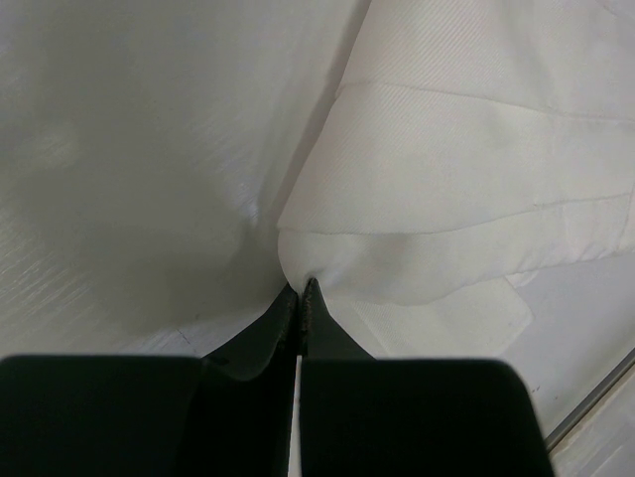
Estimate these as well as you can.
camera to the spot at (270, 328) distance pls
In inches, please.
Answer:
Looks like 3.8 inches.
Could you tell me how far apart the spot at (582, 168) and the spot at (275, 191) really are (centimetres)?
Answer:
Roughly 15.7 centimetres in a straight line.
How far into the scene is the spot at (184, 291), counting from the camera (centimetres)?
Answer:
13.0 centimetres, roughly.
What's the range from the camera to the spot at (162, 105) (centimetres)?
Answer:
Its depth is about 10.6 centimetres.
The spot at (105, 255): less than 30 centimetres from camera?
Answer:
Yes
